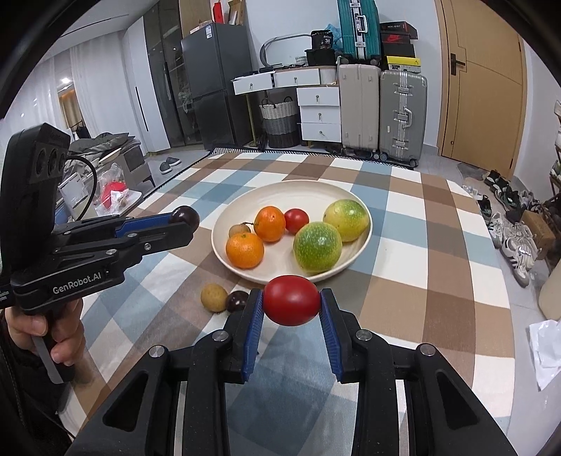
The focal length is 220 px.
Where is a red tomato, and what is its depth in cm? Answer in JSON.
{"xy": [291, 298], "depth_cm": 11.2}
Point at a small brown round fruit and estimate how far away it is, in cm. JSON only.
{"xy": [213, 295], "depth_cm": 20.8}
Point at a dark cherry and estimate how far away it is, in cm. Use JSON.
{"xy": [186, 214], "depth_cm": 18.6}
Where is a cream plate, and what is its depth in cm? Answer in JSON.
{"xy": [312, 196], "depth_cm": 35.6}
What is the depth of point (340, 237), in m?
0.232
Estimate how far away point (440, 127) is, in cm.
189.6
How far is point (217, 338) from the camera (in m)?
0.074
